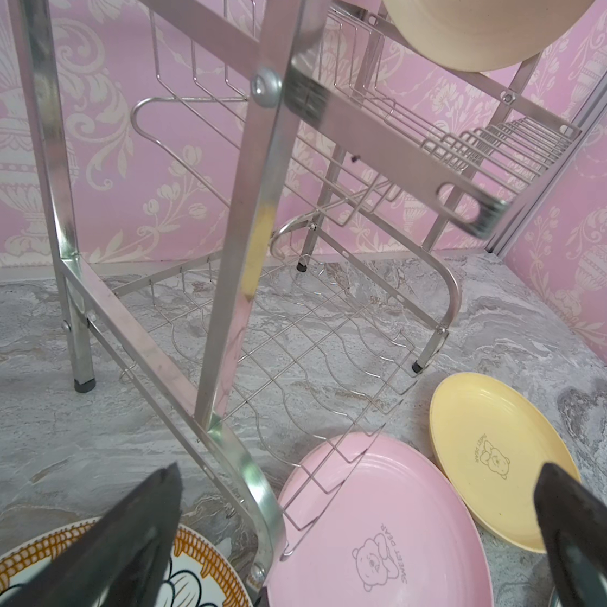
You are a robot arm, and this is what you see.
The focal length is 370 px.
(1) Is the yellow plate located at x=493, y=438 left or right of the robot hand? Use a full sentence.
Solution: In this image, the yellow plate located at x=493, y=438 sits on the gripper's right.
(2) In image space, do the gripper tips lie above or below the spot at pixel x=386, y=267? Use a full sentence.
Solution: In the photo, the gripper tips are below the spot at pixel x=386, y=267.
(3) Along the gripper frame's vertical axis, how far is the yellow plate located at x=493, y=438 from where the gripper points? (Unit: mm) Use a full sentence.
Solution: The up/down offset of the yellow plate located at x=493, y=438 from the tool axis, in the gripper frame, is 301 mm down.
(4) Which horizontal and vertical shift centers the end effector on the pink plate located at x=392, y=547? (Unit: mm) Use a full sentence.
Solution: For a straight-on approach to the pink plate located at x=392, y=547, shift the end effector 34 mm right and 274 mm down.
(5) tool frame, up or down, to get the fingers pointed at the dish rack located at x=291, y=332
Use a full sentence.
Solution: For pointing at the dish rack located at x=291, y=332, the required vertical shift in the gripper's frame is down.
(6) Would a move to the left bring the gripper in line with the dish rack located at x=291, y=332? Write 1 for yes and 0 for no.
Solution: 1
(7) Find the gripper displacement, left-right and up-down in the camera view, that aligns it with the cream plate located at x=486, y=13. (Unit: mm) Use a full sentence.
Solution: Aligning the claw with the cream plate located at x=486, y=13 in the gripper frame takes 103 mm right and 130 mm up.
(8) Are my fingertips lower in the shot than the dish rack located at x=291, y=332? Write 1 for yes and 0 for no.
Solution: 1.
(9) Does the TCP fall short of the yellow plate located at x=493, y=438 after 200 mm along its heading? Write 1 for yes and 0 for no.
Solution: 1
